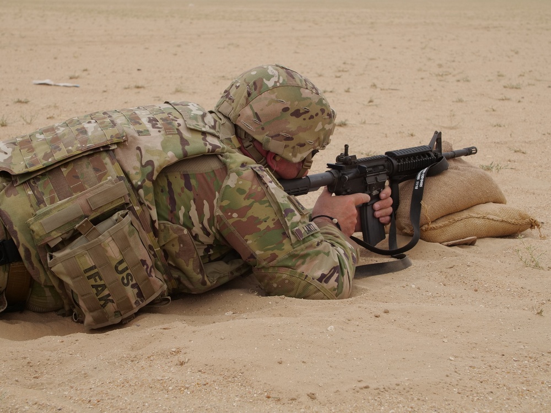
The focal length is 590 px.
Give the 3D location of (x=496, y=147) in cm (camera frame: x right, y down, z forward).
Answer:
(269, -71, 719)

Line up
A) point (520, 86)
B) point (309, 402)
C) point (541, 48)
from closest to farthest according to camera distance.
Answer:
point (309, 402) < point (520, 86) < point (541, 48)

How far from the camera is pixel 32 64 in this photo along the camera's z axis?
39.3 feet

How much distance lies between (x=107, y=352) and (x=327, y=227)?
5.29ft

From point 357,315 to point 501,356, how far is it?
27.3 inches

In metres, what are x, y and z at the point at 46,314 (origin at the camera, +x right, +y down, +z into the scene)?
(-1.26, 0.59, 3.26)

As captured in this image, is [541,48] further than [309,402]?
Yes

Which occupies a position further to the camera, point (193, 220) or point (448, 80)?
point (448, 80)

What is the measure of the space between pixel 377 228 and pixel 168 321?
1.86 m

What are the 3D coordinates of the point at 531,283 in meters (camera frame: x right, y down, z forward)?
(1.50, 0.45, 3.47)

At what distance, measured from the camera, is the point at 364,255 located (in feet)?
14.4

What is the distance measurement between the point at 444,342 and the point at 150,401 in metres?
1.31

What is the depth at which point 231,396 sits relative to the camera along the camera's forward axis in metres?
2.19

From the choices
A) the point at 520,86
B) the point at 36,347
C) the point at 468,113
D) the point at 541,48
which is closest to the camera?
the point at 36,347

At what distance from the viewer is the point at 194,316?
3215 millimetres

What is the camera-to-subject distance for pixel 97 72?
11406 mm

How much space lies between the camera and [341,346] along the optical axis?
101 inches

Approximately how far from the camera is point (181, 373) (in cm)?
234

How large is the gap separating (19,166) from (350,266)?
183 centimetres

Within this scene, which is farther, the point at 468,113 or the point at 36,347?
the point at 468,113

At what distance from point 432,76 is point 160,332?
10.4 m

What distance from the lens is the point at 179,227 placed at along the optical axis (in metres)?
3.02

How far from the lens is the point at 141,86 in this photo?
33.1 feet
